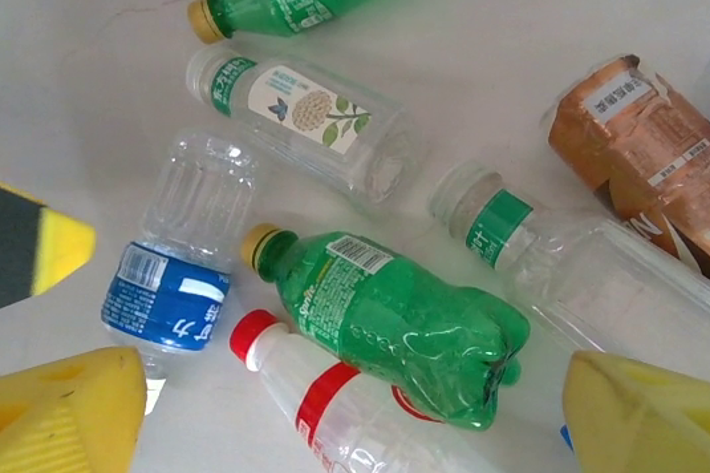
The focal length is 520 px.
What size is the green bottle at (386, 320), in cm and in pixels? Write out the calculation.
True span: about 14.6 cm
Edges: (262, 262), (514, 380)
Span in the image = sqrt((514 - 262)^2 + (380 - 262)^2) = 278 px
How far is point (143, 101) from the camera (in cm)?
39.5
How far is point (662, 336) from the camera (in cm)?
21.6
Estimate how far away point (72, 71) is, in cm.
42.8
